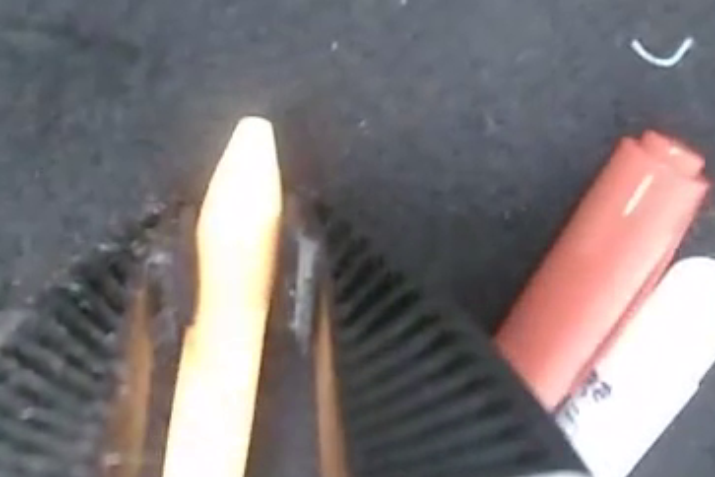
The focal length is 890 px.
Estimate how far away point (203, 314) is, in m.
0.119
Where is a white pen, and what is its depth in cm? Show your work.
Location: (674, 355)
Endpoints: (618, 337), (694, 396)
Size in the image = √((694 − 618)² + (396 − 337)²) = 96 px
Actual size ≈ 1.4 cm
Depth = focal length × actual size ÷ size in the image = 890 × 1.4 ÷ 96 = 13.0 cm
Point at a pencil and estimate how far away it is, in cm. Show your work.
Location: (213, 399)
Endpoints: (182, 353), (260, 363)
Size in the image = √((260 − 182)² + (363 − 353)²) = 79 px
Actual size ≈ 1.1 cm
Depth = focal length × actual size ÷ size in the image = 890 × 1.1 ÷ 79 = 12.4 cm
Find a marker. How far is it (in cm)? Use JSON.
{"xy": [595, 267], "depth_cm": 11.5}
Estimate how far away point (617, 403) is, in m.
0.122
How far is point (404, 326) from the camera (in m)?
0.101
